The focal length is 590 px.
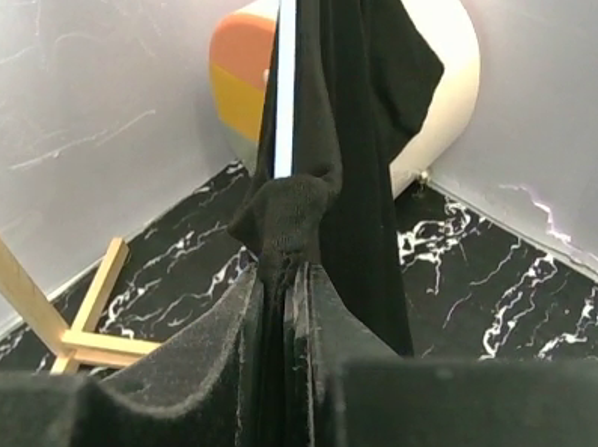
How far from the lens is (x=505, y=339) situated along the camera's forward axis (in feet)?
1.898

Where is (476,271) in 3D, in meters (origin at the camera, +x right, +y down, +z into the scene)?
(0.190, 0.051, 0.630)

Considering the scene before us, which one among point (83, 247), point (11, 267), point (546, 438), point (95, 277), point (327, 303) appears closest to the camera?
point (546, 438)

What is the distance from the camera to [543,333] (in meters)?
0.579

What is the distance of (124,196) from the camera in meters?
0.685

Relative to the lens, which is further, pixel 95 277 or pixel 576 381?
pixel 95 277

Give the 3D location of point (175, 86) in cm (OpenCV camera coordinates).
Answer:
(-13.7, -15.2, 65.5)

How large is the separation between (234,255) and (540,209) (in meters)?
0.340

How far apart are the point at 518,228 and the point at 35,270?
53.8 centimetres

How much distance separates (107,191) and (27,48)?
0.643 ft

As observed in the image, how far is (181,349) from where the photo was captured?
9.0cm

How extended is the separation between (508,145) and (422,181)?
0.397 ft

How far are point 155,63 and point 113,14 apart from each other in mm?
76

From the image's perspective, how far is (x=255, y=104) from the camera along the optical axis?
582 mm

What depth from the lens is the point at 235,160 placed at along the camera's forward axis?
0.753 meters

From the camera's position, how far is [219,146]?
2.442ft

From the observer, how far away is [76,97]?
1.876 ft

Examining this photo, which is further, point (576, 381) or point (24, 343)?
point (24, 343)

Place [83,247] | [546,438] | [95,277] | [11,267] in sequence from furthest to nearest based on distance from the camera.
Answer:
1. [83,247]
2. [95,277]
3. [11,267]
4. [546,438]

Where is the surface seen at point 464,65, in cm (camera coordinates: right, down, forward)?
(16.0, -15.3, 56.2)

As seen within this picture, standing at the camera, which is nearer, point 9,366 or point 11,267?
point 11,267

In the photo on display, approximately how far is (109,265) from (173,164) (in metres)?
0.148

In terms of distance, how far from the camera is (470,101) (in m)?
0.601
